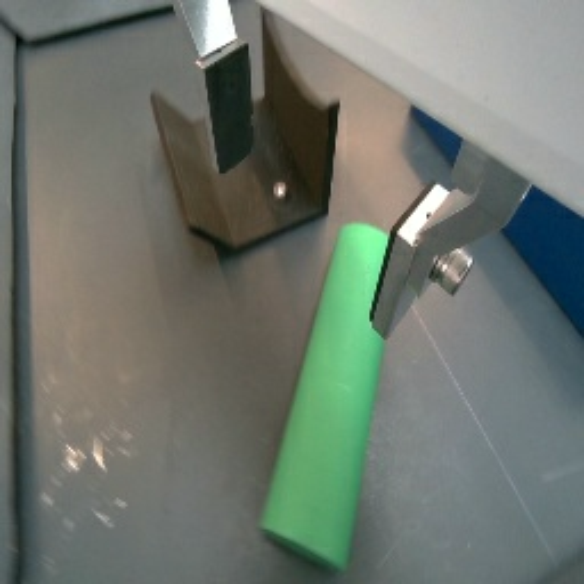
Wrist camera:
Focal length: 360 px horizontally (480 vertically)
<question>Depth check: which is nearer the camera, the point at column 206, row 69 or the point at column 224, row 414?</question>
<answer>the point at column 206, row 69</answer>
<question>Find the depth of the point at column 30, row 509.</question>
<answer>around 19.0 centimetres</answer>
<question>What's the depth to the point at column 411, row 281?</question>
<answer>around 11.2 centimetres</answer>
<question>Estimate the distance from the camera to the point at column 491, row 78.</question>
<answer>around 6.1 centimetres</answer>
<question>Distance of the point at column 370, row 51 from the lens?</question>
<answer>around 7.5 centimetres</answer>
